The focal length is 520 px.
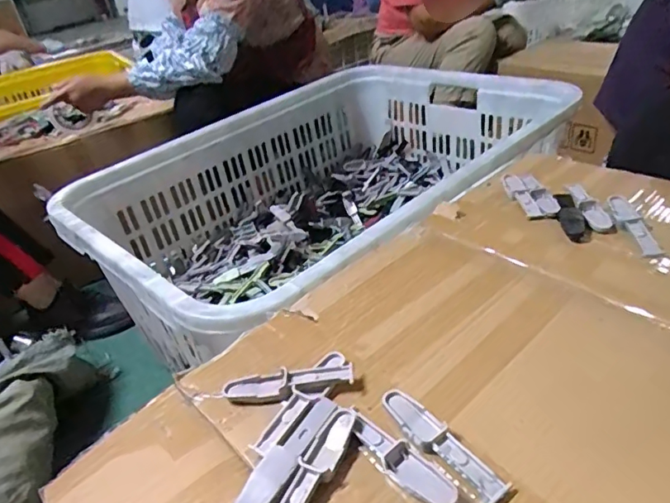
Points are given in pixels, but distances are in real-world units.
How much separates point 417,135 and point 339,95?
0.204 m

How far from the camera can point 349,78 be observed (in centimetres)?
119.4

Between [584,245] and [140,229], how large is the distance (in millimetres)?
767

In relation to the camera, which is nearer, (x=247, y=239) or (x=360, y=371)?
(x=360, y=371)

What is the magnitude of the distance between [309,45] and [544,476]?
123.4 cm

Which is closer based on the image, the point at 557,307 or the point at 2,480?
the point at 557,307

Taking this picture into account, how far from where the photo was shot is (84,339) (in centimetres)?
114.5

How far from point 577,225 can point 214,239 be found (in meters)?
0.728

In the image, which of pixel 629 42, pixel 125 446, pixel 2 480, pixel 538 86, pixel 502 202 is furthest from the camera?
pixel 629 42

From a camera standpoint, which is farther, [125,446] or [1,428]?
[1,428]

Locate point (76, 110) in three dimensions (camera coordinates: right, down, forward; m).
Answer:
(-0.616, -0.335, 1.237)

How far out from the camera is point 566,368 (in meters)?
0.397

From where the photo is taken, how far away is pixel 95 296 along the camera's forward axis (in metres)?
1.175

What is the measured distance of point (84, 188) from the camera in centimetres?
88.4

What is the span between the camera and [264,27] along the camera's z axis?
133.9 cm

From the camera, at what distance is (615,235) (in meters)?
0.526

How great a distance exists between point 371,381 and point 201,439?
13.6cm

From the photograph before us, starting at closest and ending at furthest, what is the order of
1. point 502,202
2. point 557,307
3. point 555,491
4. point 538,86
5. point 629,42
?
point 555,491 → point 557,307 → point 502,202 → point 538,86 → point 629,42

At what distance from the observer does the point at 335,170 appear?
127.2cm

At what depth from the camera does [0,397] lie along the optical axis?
786mm

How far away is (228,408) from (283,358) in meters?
0.064

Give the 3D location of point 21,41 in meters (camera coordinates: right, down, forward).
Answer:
(-1.156, -0.773, 1.919)

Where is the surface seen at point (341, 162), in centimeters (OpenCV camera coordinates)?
(1.6, -21.9, 128.4)
